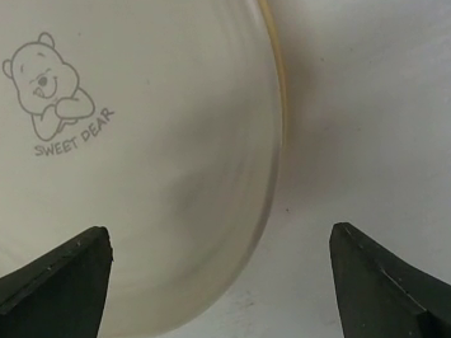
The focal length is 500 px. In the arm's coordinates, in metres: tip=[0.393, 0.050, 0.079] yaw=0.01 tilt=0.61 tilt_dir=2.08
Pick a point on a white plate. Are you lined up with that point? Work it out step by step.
White plate: at (55, 55)
Going straight down, the gripper lands at: (260, 183)
Gap right in the picture ≈ -0.087 m
Gap up in the picture ≈ 0.044 m
Picture right, in the arm's axes = (cos(yaw), sin(yaw)) = (cos(0.01), sin(0.01)) = (1.000, 0.010)
Picture up, in the arm's axes = (-sin(yaw), cos(yaw)) = (-0.010, 1.000)
Move = gap right × picture right + gap up × picture up = -0.087 × (1.000, 0.010) + 0.044 × (-0.010, 1.000) = (-0.087, 0.043) m
Target = tip + move = (0.393, 0.050) + (-0.087, 0.043) = (0.306, 0.093) m
Length of the move = √((-0.087)² + 0.043²) = 0.097 m
Lined up (within 0.02 m)? 0.097 ≥ 0.02, so no
